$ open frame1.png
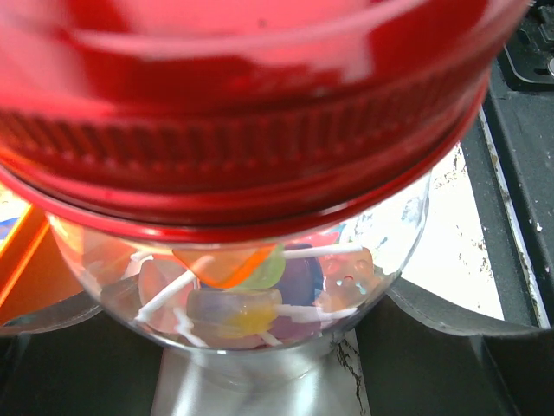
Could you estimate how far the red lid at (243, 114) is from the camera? about 4.1 centimeters
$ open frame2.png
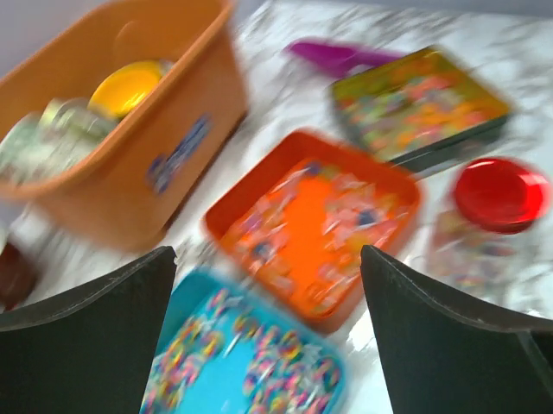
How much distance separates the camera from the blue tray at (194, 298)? about 37.3 centimeters
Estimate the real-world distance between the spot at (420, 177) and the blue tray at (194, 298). about 30.4 centimeters
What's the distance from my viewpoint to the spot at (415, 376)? about 9.1 centimeters
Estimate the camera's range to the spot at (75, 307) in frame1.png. about 8.2 centimeters
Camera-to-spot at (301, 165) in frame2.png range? about 46.3 centimeters
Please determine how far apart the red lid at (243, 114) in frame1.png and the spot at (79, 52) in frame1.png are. about 2.0 centimeters
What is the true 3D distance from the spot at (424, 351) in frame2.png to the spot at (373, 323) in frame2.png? about 4.8 centimeters
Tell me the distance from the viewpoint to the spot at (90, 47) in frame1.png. about 3.9 centimeters
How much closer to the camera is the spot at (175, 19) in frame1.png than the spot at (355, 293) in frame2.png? 29.2 centimeters
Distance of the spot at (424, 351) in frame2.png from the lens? about 8.4 centimeters
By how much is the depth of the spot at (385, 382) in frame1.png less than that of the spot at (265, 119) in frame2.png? 45.5 centimeters
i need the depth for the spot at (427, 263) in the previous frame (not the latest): about 15.3 centimeters
